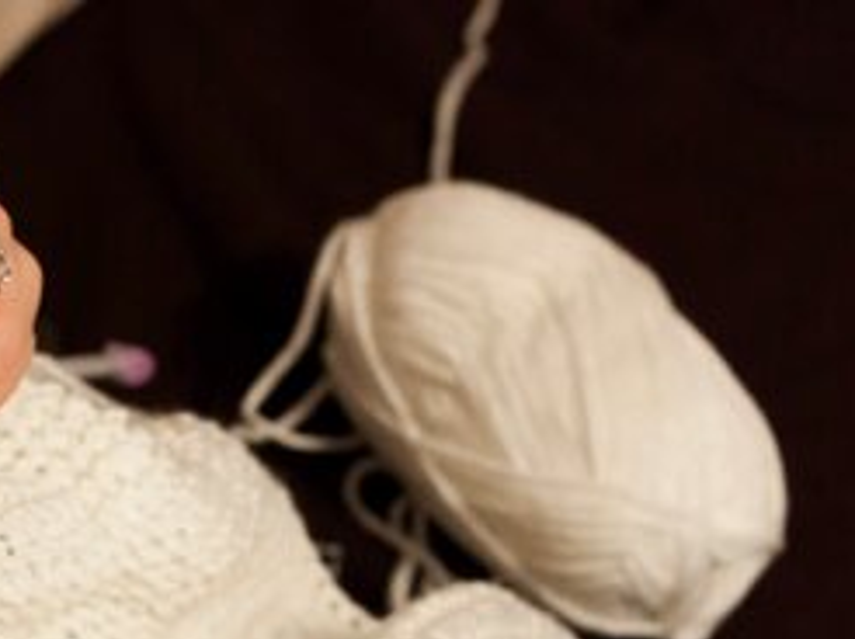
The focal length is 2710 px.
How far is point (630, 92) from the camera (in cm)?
84.7
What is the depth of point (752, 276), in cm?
80.5
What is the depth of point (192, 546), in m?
0.625
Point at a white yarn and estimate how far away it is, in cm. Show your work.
Position in the image: (554, 408)
Edges: (359, 220), (742, 592)
Size in the image = √((742 − 359)² + (592 − 220)²) = 534 px
Physical size ≈ 15.0 cm
Distance = focal length × physical size ÷ size in the image = 2710 × 15.0 ÷ 534 = 76.1 cm
